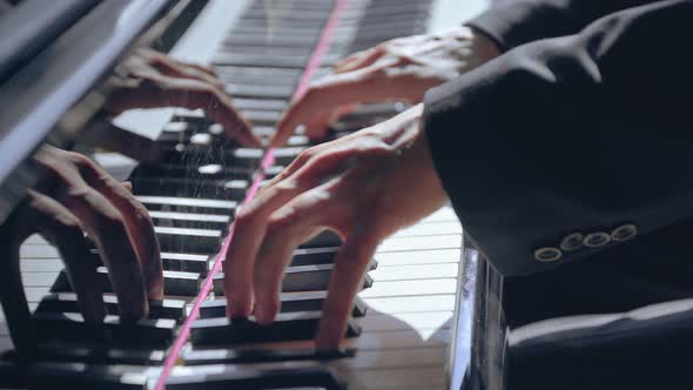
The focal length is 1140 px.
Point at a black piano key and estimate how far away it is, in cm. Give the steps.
Location: (258, 331)
Edges: (190, 333), (356, 324)
Apparent span = sqrt((356 - 190)^2 + (333 - 324)^2) = 166 px
True span: about 8.5 cm
Distance from the camera = focal length * true span / apparent span = 1140 * 8.5 / 166 = 58.4 cm
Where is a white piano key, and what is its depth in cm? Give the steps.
Location: (396, 358)
Edges: (334, 364), (446, 354)
Apparent span = sqrt((446 - 334)^2 + (364 - 354)^2) = 112 px
True span: about 5.8 cm
Distance from the camera = focal length * true span / apparent span = 1140 * 5.8 / 112 = 59.0 cm
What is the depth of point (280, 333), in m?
0.59
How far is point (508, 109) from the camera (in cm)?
59.6
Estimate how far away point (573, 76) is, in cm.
59.7
